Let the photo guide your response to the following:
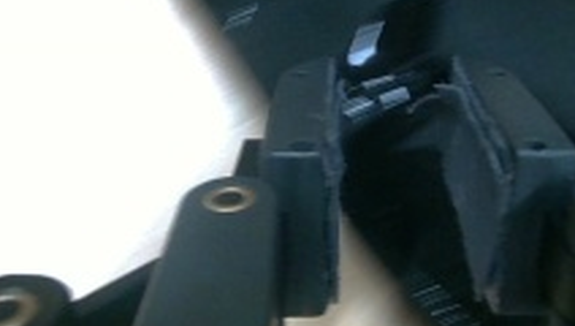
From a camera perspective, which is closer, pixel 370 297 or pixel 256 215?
pixel 256 215

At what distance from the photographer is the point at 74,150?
13.2 cm

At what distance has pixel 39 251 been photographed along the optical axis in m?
0.126

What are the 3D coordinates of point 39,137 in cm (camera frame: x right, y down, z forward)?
(-5.3, -0.6, 13.2)

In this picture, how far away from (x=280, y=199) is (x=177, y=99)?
0.062 meters

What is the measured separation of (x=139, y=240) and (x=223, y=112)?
0.105 feet

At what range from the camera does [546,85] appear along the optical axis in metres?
0.130

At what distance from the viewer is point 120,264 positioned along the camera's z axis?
0.410 ft

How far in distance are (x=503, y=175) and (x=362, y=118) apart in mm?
43

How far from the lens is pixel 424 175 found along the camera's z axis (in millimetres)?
114

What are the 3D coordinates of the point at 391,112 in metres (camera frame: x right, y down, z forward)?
(0.022, -0.010, 0.119)

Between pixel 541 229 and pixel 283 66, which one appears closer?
pixel 541 229

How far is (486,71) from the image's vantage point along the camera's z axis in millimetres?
98

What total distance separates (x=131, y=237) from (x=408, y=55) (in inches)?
2.77

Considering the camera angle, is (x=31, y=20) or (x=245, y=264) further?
(x=31, y=20)

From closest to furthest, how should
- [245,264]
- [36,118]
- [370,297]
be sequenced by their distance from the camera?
[245,264]
[370,297]
[36,118]

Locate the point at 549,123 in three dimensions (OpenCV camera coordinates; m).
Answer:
(0.038, -0.006, 0.081)

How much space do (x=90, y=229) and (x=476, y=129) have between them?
8.1 centimetres

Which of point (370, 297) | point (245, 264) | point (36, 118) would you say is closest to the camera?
point (245, 264)

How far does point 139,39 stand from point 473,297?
9.3 centimetres

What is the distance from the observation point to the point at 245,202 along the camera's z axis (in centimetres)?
7.6

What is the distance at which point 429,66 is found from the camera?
126 millimetres

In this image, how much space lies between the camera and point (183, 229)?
2.86 inches
